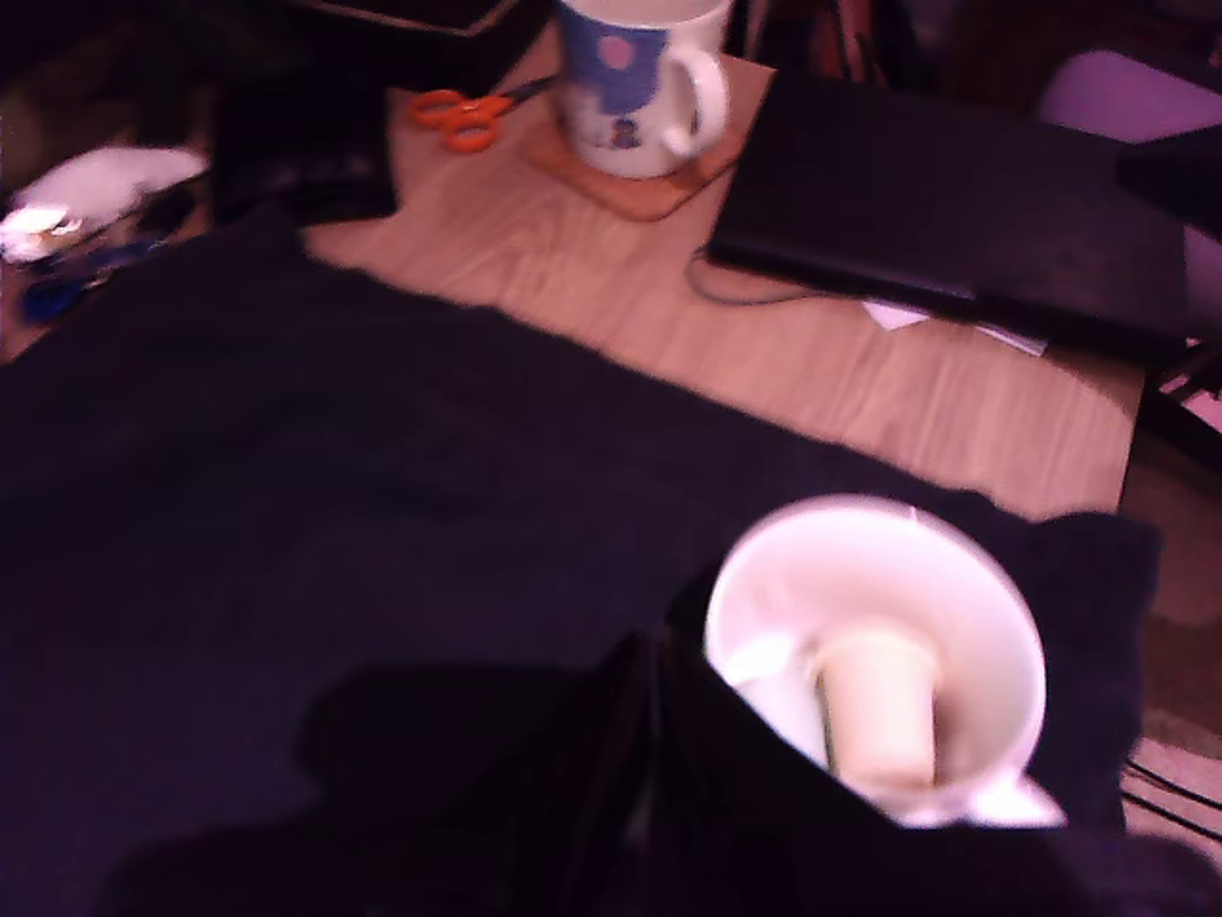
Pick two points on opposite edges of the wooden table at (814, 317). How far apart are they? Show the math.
Real size ≈ 36.0 cm
Edges: (395, 164), (1130, 433)
Apparent size = √((1130 - 395)² + (433 - 164)²) = 783 px
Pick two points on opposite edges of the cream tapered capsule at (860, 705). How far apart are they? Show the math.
Real size ≈ 3.0 cm
Edges: (821, 705), (932, 705)
Apparent size = 932 - 821 = 111 px
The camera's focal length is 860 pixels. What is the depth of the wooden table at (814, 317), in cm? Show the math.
Distance from the camera = focal length · real size / apparent size = 860 · 36.0 / 783 = 39.5 cm
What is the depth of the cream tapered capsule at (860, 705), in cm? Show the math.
Distance from the camera = focal length · real size / apparent size = 860 · 3.0 / 111 = 23.2 cm
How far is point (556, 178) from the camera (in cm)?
43.6
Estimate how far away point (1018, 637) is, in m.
0.22
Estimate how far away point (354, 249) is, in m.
0.40
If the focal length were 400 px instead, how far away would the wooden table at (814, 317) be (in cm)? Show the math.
Distance from the camera = focal length · real size / apparent size = 400 · 36.0 / 783 = 18.4 cm
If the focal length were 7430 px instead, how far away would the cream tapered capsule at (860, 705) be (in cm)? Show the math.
Distance from the camera = focal length · real size / apparent size = 7430 · 3.0 / 111 = 200.8 cm
